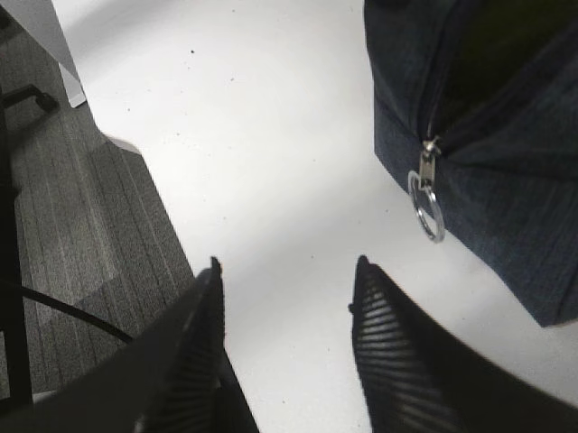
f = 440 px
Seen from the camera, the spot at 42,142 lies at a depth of 1705 mm.
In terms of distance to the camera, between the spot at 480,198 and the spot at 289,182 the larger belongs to the spot at 289,182.
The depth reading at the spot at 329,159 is 298 mm.
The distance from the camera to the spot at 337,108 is 319 mm.
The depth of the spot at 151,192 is 1404 mm.
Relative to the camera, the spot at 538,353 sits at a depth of 204 mm.
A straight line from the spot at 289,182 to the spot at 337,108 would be 68 mm long.
